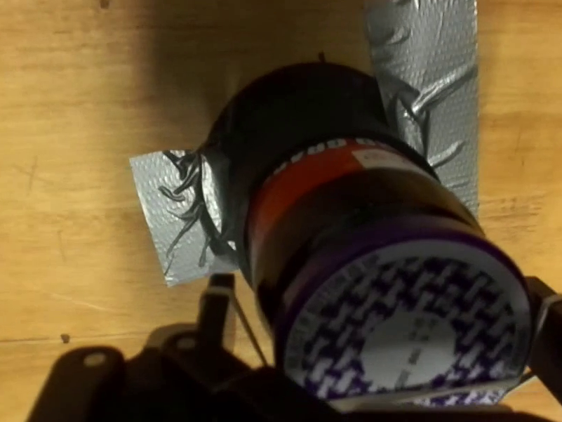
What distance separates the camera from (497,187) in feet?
0.860

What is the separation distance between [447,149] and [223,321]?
0.165m

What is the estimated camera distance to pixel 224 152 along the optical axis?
231 millimetres

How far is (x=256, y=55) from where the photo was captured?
0.223 meters

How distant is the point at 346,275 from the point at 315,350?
0.020m

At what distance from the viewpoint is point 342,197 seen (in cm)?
13.4

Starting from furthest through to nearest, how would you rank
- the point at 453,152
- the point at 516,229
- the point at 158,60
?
1. the point at 516,229
2. the point at 453,152
3. the point at 158,60

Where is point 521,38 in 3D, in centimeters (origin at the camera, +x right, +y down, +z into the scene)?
(10.8, -7.7, 23.4)

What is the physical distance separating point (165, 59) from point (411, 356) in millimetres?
160

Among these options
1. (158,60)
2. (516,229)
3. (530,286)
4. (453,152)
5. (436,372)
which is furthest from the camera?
(516,229)

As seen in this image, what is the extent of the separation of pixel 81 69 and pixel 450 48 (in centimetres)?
16.1

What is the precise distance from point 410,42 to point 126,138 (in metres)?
0.133

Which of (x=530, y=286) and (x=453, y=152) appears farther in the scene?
(x=453, y=152)

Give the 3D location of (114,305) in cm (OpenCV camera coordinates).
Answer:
(-8.6, 4.9, 26.3)

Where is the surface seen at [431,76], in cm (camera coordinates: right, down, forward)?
(6.8, -6.1, 23.5)

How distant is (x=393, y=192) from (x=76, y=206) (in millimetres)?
165

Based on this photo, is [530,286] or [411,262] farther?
[530,286]

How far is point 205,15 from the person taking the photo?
0.705ft

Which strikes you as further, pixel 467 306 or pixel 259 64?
pixel 259 64

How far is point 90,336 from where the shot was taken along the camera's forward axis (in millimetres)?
269

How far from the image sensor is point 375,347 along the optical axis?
0.122 meters

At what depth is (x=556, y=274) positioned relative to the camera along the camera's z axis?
287 mm

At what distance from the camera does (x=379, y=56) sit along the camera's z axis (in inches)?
9.00
